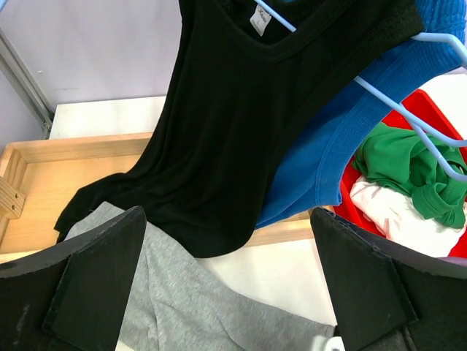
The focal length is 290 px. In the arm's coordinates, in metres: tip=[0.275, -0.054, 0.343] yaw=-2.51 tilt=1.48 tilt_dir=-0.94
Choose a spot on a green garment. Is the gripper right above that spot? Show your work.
Green garment: at (392, 159)
Going straight down, the gripper lands at: (222, 319)
Gap right in the image ≈ 0.291 m
Gap up in the image ≈ 0.247 m
Image right, in the arm's axes = (cos(yaw), sin(yaw)) = (cos(-2.51), sin(-2.51)) = (-0.807, -0.590)
Image up, in the arm's axes = (-sin(yaw), cos(yaw)) = (0.590, -0.807)
Move = gap right × image right + gap up × image up = 0.291 × (-0.807, -0.590) + 0.247 × (0.590, -0.807) = (-0.089, -0.371) m
Target = tip + move = (0.275, -0.054) + (-0.089, -0.371) = (0.186, -0.425) m
Distance to move = √((-0.089)² + (-0.371)²) = 0.382 m
Lined up (within 0.02 m)? 0.382 ≥ 0.02, so no
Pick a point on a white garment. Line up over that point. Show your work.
White garment: at (387, 208)
Going straight down, the gripper lands at: (222, 319)
Gap right in the image ≈ 0.285 m
Gap up in the image ≈ 0.177 m
Image right, in the arm's axes = (cos(yaw), sin(yaw)) = (cos(-2.51), sin(-2.51)) = (-0.807, -0.590)
Image up, in the arm's axes = (-sin(yaw), cos(yaw)) = (0.590, -0.807)
Move = gap right × image right + gap up × image up = 0.285 × (-0.807, -0.590) + 0.177 × (0.590, -0.807) = (-0.126, -0.311) m
Target = tip + move = (0.275, -0.054) + (-0.126, -0.311) = (0.149, -0.365) m
Distance to move = √((-0.126)² + (-0.311)²) = 0.336 m
Lined up already (within 0.02 m)? 0.336 ≥ 0.02, so no
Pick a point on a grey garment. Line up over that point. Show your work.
Grey garment: at (180, 308)
Going straight down, the gripper lands at: (222, 319)
Gap right in the image ≈ -0.061 m
Gap up in the image ≈ 0.012 m
Image right, in the arm's axes = (cos(yaw), sin(yaw)) = (cos(-2.51), sin(-2.51)) = (-0.807, -0.590)
Image up, in the arm's axes = (-sin(yaw), cos(yaw)) = (0.590, -0.807)
Move = gap right × image right + gap up × image up = -0.061 × (-0.807, -0.590) + 0.012 × (0.590, -0.807) = (0.056, 0.026) m
Target = tip + move = (0.275, -0.054) + (0.056, 0.026) = (0.331, -0.028) m
Distance to move = √(0.056² + 0.026²) = 0.062 m
Lined up already (within 0.02 m)? 0.062 ≥ 0.02, so no
